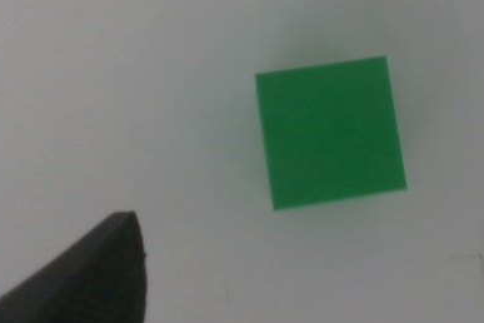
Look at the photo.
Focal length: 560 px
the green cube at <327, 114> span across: 5cm
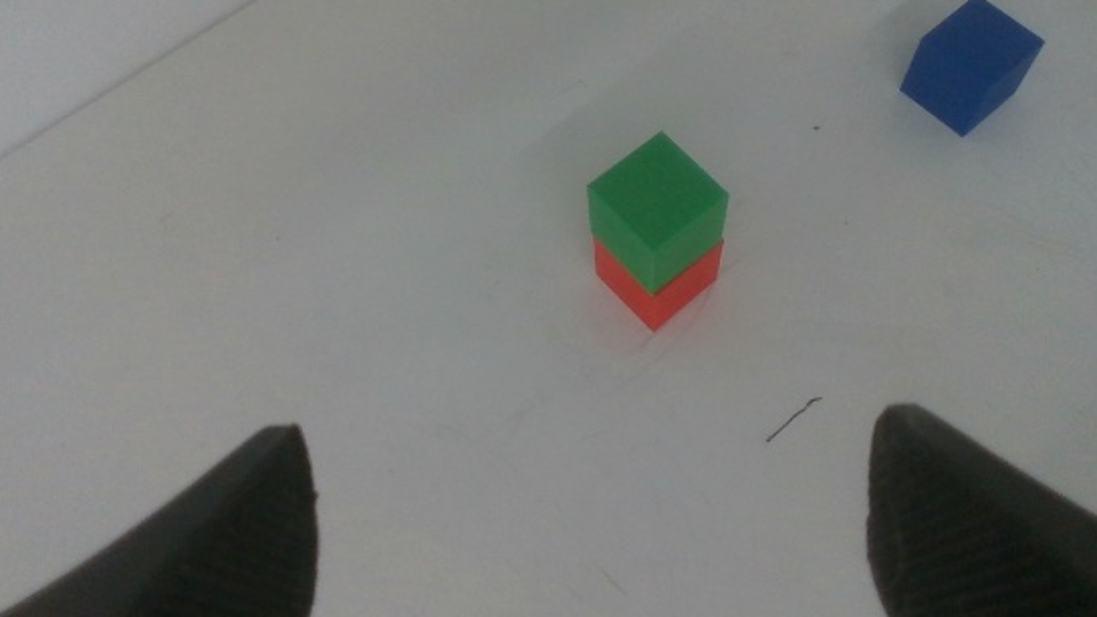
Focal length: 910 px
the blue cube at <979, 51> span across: 6cm
